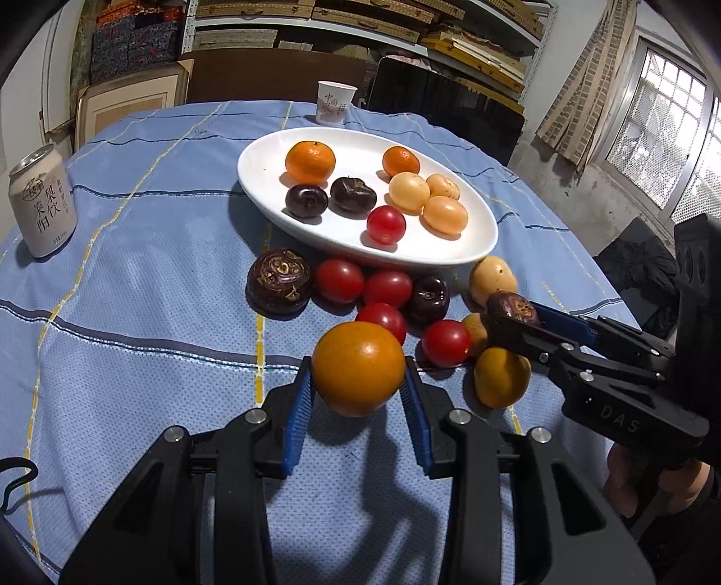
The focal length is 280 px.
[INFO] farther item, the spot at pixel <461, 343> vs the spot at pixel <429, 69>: spot at pixel <429, 69>
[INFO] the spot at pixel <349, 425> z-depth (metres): 0.128
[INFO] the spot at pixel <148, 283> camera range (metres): 0.145
